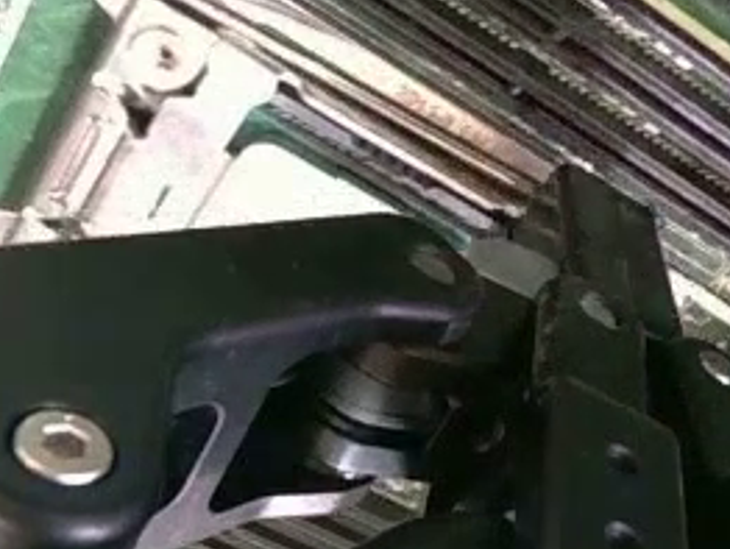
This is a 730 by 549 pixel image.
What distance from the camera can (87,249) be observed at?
0.093 metres

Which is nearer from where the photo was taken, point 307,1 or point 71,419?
point 71,419

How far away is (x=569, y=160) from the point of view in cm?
15.8

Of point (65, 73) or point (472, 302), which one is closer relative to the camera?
point (472, 302)

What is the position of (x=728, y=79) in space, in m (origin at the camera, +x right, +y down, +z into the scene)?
(0.049, -0.026, 0.144)

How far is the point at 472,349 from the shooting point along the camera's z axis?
112 millimetres

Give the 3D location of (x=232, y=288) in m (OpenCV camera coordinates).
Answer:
(-0.011, 0.001, 0.096)

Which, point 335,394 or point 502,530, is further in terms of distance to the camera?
point 335,394

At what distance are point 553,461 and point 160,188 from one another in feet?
0.325

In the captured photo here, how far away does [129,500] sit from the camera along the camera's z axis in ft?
0.237

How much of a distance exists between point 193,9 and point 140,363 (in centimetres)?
8.2

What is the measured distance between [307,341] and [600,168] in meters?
0.073

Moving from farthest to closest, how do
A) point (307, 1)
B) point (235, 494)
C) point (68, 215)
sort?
point (68, 215), point (307, 1), point (235, 494)

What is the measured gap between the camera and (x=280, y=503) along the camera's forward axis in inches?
4.29

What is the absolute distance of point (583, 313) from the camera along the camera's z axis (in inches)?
4.66

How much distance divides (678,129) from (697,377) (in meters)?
0.048

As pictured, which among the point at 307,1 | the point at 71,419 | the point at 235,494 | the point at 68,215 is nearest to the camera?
the point at 71,419

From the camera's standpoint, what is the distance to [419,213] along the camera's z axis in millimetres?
168

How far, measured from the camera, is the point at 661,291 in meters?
0.137

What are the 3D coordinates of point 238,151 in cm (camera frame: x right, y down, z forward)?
(-1.8, -1.8, 16.4)

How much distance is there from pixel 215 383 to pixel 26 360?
0.017 meters

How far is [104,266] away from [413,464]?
1.53 inches

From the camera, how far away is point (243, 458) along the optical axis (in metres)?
0.108
